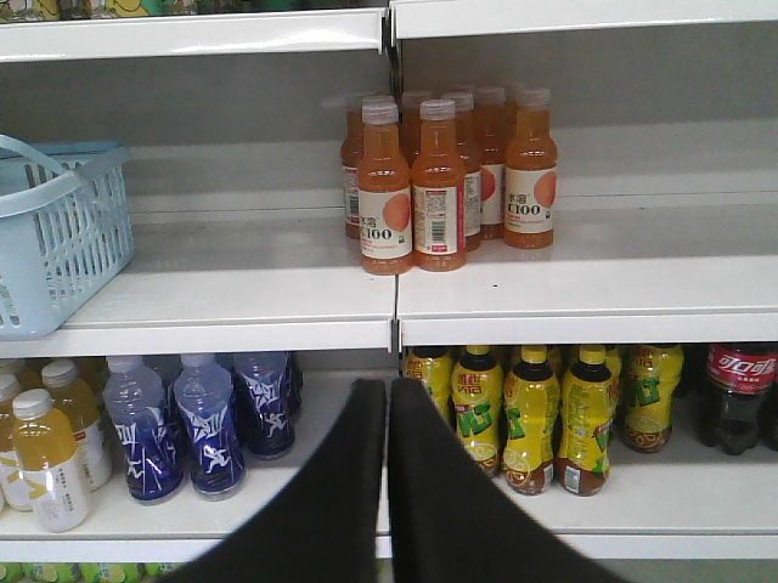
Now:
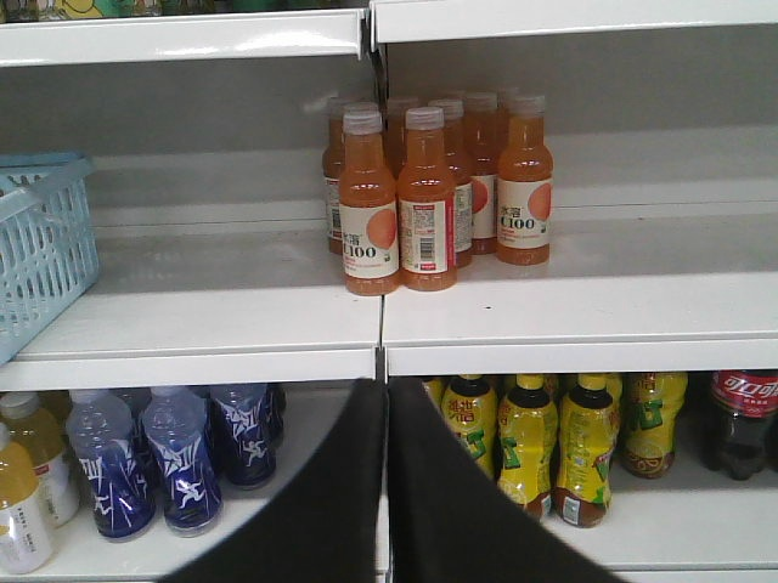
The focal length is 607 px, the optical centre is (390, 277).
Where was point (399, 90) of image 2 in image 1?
[414, 84]
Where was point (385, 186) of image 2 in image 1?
[401, 173]
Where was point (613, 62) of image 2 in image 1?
[616, 58]
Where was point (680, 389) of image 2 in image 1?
[676, 366]
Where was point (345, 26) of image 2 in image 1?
[367, 23]
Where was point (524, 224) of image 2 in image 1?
[530, 210]
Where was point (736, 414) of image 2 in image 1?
[730, 392]
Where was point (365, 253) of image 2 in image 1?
[381, 235]
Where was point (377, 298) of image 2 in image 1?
[392, 277]
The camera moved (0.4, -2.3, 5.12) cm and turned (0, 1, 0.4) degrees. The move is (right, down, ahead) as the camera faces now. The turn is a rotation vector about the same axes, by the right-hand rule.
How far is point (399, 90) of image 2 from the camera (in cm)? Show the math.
Match in image 1: (414, 84)
Lens distortion: small
With the camera's turn undone = (414, 84) rotated by (0, -1, -0.4) degrees = (402, 84)
Parallax in y = 84 - 90 = -6 px, too small to triangulate
Depth: about 83.7 cm
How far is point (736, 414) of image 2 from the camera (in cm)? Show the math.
Match in image 1: (730, 392)
Lens distortion: small
With the camera's turn undone = (730, 392) rotated by (0, -1, -0.4) degrees = (717, 389)
Parallax in y = 389 - 414 = -25 px
Pixels from centre = 389 - 277 = 112 px
Depth = (focal length * move down - pixels from centre * move ahead) / parallax = (607 * (-2.3) - 112 * 5.12) / (-25) = (-1396.1 - 573.44) / (-25) = -1969.54 / (-25) = 78.8 cm
